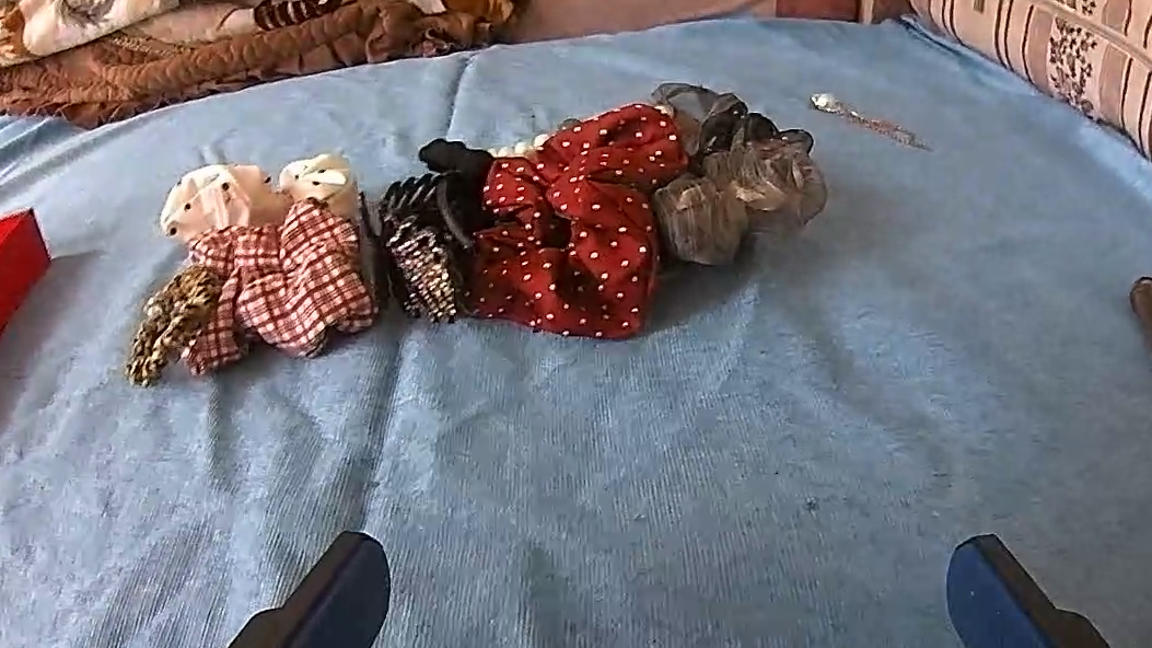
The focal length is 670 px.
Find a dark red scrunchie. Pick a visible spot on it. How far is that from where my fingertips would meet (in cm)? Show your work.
Where the fingertips would meet: pixel (676, 526), depth: about 12.9 cm
Dark red scrunchie: pixel (569, 265), depth: about 22.8 cm
Ahead = object depth - fingertip depth = 22.8 - 12.9 = 9.9 cm
Right of the fingertips: about -3.6 cm
Down from the fingertips: about -6.3 cm
Total distance = sqrt(ahead^2 + right^2 + down^2) = sqrt(9.9^2 + (-3.6)^2 + (-6.3)^2) = 12.3 cm
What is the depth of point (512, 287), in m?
0.228
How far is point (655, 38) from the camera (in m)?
0.526
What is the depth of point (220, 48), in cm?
46.5
